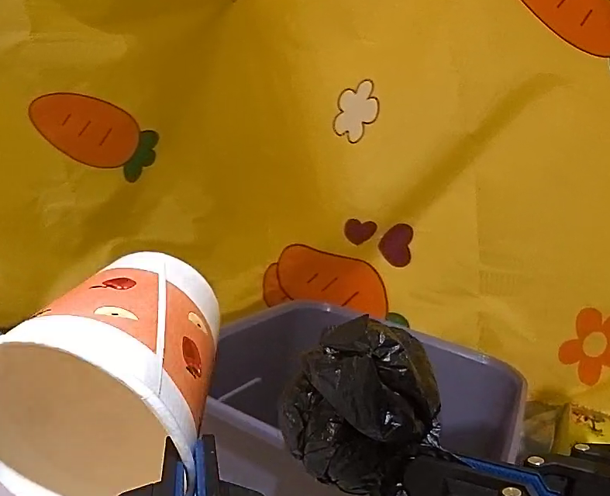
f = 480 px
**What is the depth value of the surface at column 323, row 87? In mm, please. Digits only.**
528

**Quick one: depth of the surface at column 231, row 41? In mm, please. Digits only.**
561

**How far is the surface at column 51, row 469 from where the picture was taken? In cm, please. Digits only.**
12.1

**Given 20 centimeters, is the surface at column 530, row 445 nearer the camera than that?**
Nope

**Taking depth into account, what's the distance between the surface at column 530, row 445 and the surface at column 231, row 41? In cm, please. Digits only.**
56.6

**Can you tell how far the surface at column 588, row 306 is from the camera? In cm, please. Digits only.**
43.1

